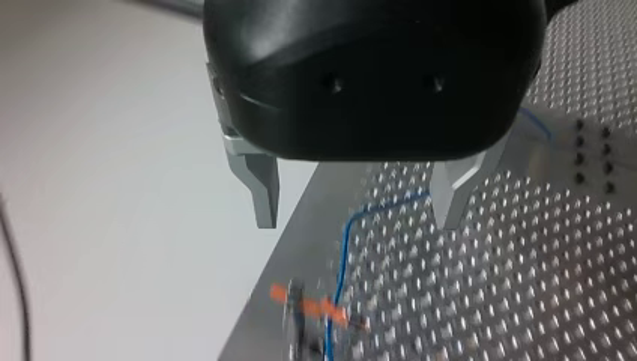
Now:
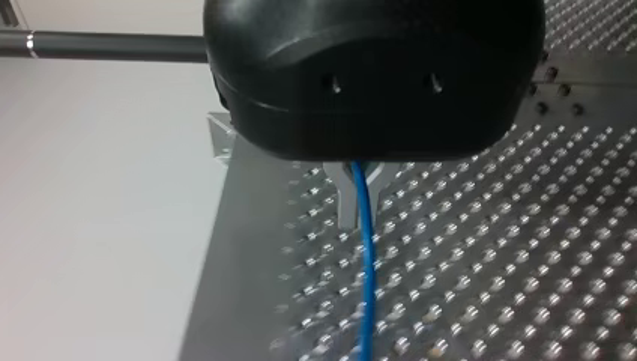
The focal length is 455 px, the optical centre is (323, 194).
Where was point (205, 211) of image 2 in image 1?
[297, 185]
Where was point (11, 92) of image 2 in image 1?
[189, 60]
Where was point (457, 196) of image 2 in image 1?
[477, 227]
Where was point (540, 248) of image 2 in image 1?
[520, 282]
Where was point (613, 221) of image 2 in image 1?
[589, 282]
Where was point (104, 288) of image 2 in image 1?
[225, 216]
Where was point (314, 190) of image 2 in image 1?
[375, 192]
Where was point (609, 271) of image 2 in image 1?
[564, 314]
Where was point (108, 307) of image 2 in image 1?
[226, 229]
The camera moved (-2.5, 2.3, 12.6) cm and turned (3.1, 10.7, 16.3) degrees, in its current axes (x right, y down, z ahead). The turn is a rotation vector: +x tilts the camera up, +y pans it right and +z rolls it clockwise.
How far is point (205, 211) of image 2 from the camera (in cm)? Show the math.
Same point in image 1: (297, 185)
Lens distortion: small
Without the rotation = (297, 185) rotated by (-3.1, -10.7, -16.3) degrees = (213, 230)
Shift in y = 230 - 211 = 19 px
Pixels from centre = 230 - 194 = 36 px
Depth = (focal length * move down - pixels from centre * move ahead) / shift = (455 * 2.3 - 36 * 12.6) / 19 = (1046.5 - 453.6) / 19 = 592.9 / 19 = 31.2 cm
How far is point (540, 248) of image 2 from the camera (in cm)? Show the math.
Same point in image 1: (520, 282)
Lens distortion: small
Without the rotation = (520, 282) rotated by (-3.1, -10.7, -16.3) degrees = (447, 257)
Shift in x = 447 - 540 = -93 px
Pixels from centre = 447 - 323 = 124 px
Depth = (focal length * move right - pixels from centre * move ahead) / shift = (455 * (-2.5) - 124 * 12.6) / (-93) = (-1137.5 - 1562.4) / (-93) = -2699.9 / (-93) = 29.0 cm
